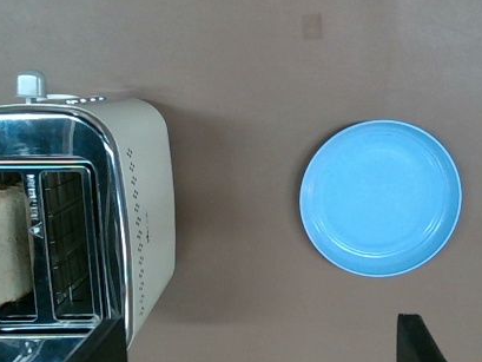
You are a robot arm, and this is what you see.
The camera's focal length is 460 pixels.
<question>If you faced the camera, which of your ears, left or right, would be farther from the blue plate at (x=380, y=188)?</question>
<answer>Right</answer>
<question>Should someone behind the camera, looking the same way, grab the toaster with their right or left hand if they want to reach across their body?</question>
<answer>Right</answer>
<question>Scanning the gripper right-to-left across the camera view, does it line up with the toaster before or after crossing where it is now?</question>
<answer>After</answer>
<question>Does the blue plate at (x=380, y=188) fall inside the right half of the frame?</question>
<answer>Yes</answer>
